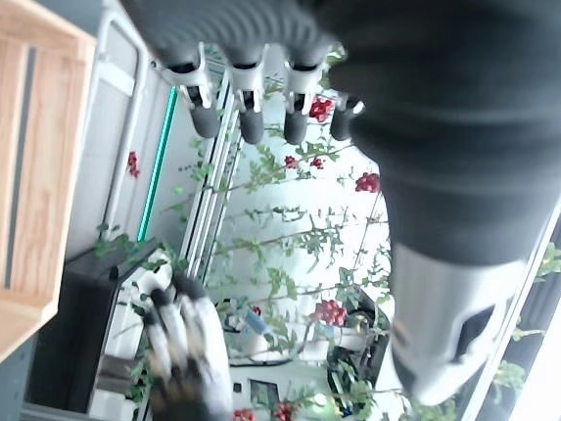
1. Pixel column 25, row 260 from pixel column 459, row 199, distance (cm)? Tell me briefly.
51.5 cm or so.
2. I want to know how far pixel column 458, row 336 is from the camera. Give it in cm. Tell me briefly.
Estimated at 8.1 cm.
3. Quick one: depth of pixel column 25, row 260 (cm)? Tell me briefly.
Approximately 41.1 cm.
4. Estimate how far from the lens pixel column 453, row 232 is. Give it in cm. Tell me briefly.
It's about 6.8 cm away.
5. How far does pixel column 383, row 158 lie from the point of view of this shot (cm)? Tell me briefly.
Its depth is about 6.9 cm.
